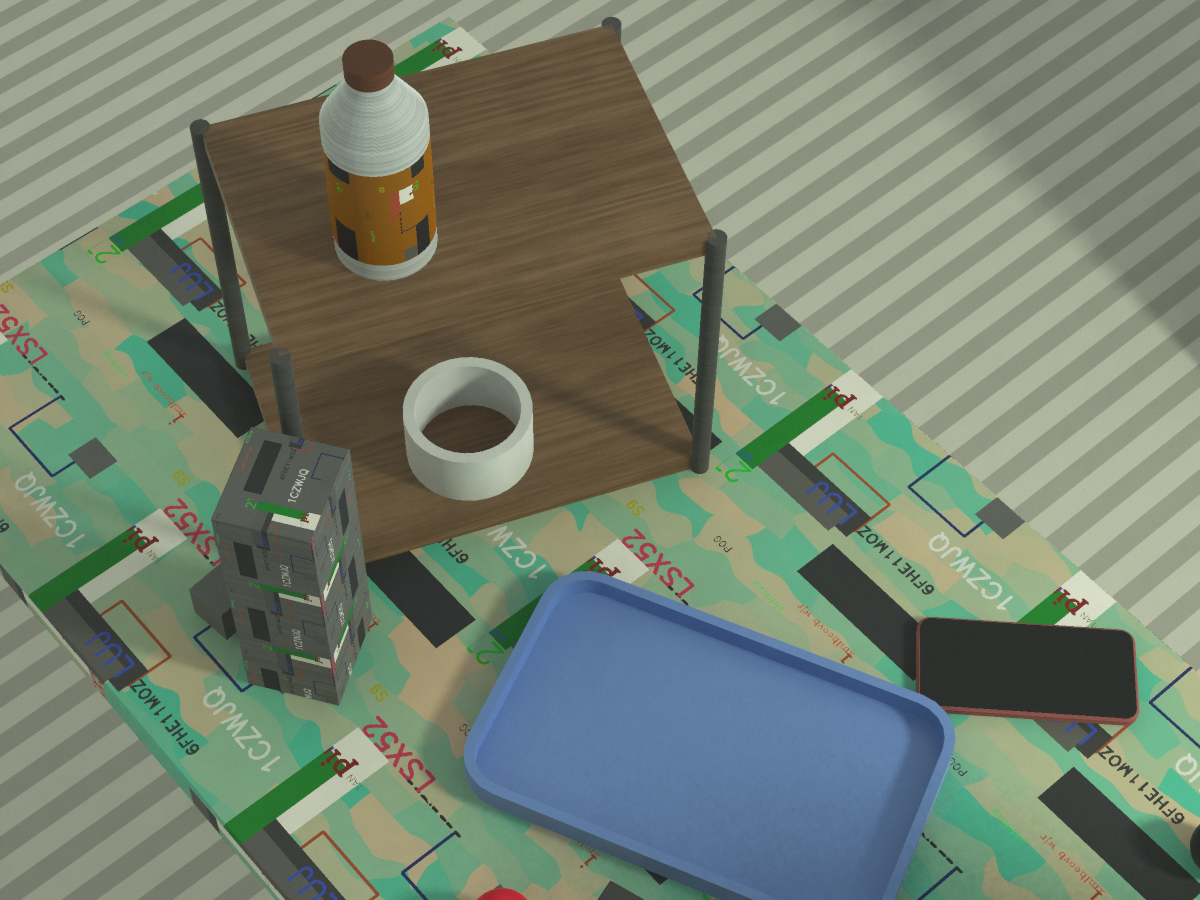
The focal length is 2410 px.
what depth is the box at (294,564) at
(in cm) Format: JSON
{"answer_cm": 150}
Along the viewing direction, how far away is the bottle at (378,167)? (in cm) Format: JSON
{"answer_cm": 144}
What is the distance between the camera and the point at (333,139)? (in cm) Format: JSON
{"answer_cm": 143}
